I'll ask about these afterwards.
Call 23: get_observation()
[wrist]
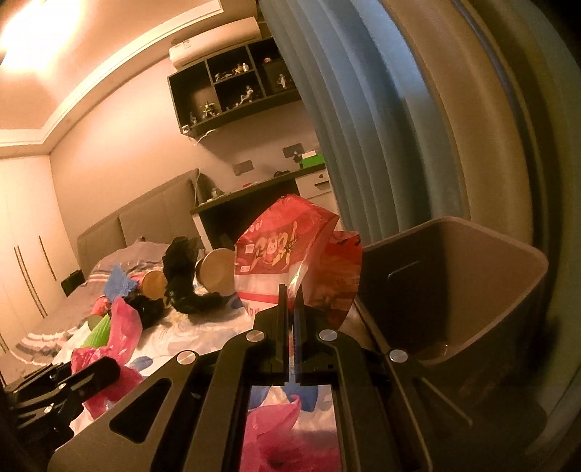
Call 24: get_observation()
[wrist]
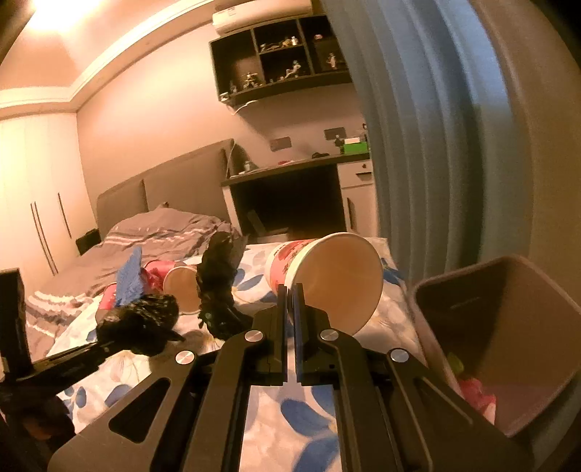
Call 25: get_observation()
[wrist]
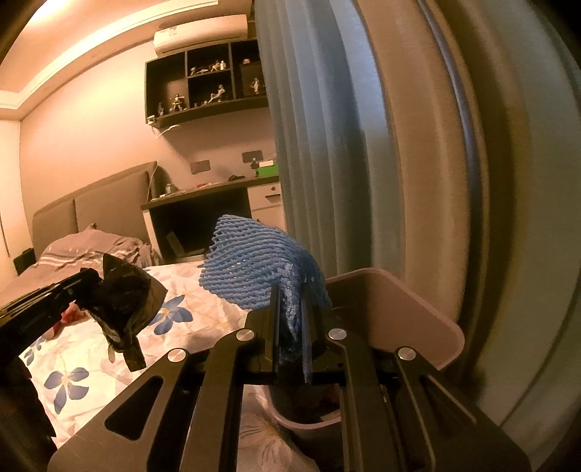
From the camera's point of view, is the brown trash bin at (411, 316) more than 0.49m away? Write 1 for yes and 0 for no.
0
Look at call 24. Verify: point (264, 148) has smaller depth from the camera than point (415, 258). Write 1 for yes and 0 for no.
0
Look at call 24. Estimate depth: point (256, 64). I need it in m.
Looks like 1.42m.
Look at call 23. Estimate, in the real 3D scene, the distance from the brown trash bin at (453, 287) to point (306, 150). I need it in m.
About 1.77m, straight-line.
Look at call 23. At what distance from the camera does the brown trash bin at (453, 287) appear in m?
0.33m from the camera.
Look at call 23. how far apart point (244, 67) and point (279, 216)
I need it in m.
About 1.87m, straight-line.
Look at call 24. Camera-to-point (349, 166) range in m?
1.23m.
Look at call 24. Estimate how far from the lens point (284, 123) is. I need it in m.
The depth is 1.69m.
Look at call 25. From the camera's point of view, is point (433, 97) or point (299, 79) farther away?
I'd go with point (299, 79).
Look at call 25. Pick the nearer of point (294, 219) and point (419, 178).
Pretty sure it's point (419, 178).
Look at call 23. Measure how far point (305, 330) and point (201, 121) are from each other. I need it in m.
I get 1.81m.
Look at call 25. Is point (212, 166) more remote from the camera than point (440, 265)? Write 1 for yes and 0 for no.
1
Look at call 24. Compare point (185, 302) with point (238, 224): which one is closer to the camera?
Point (185, 302).
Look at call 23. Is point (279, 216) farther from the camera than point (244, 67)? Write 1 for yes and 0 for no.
0
